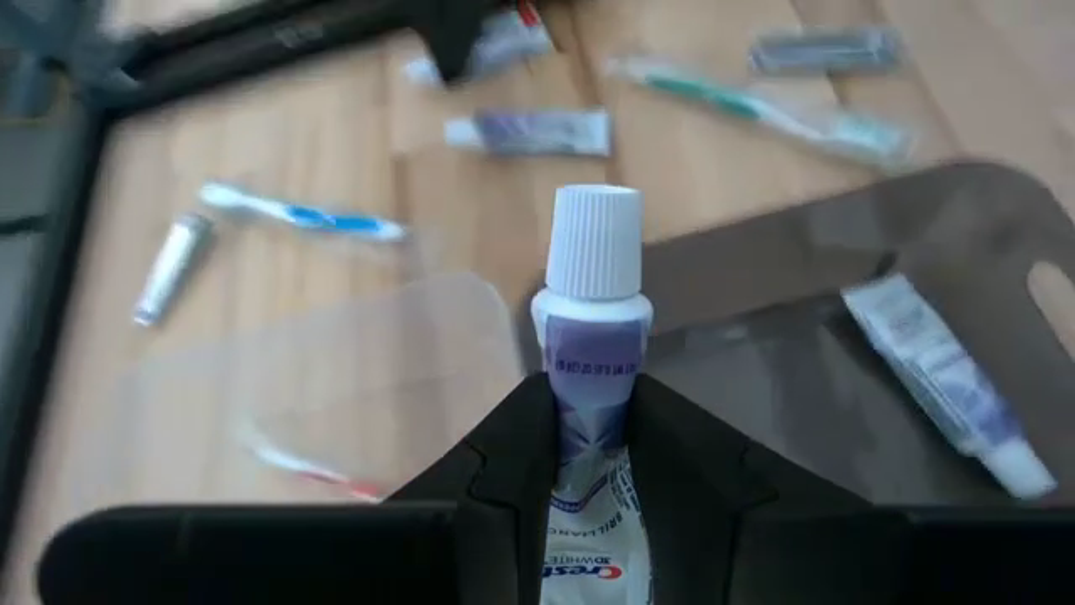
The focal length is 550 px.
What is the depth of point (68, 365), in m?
0.36
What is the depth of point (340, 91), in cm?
40.6
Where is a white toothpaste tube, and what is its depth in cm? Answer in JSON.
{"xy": [912, 338], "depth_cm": 23.1}
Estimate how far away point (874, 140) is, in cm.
28.7
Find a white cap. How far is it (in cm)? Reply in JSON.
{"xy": [595, 249], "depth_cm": 8.7}
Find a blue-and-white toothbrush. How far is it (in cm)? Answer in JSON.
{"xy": [222, 195], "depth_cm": 37.0}
